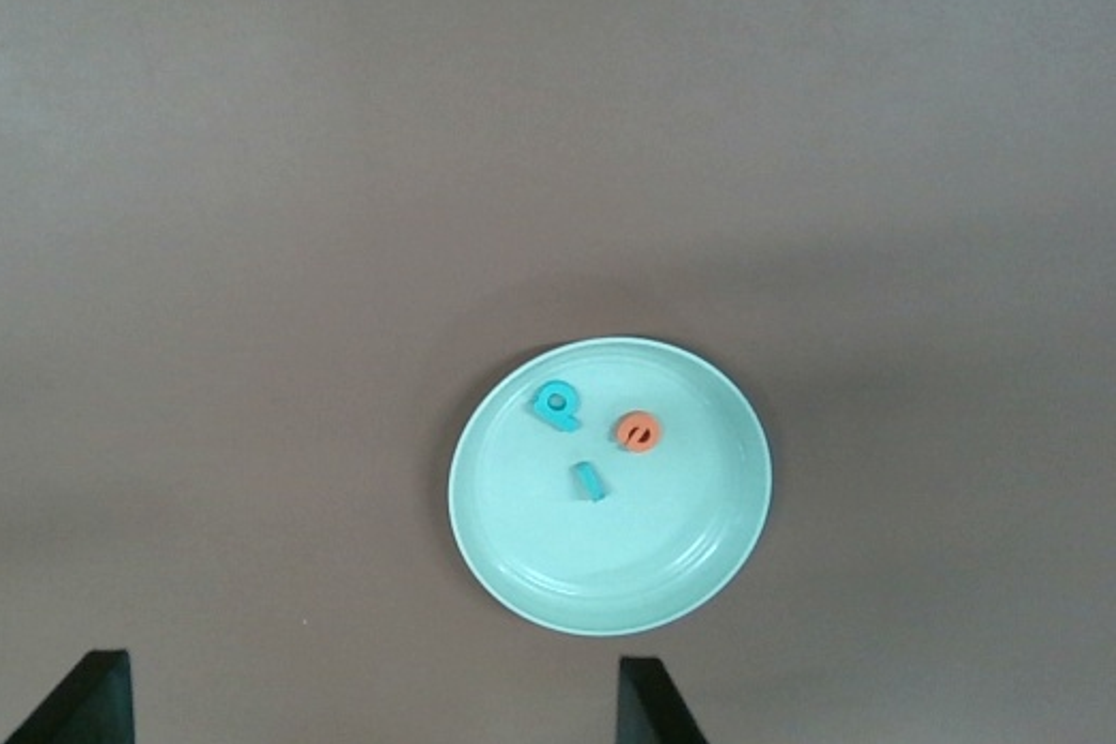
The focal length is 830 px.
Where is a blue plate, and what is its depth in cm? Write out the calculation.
Position in the image: (614, 563)
Opposite edges: (450, 486), (770, 486)
Span in pixels = 770 - 450 = 320 px
Physical span ≈ 19.7 cm
Depth = focal length · physical span / span in pixels = 830 · 19.7 / 320 = 51.1 cm
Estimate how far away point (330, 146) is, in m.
0.476
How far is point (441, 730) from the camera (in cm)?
58.3
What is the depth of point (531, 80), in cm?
46.6
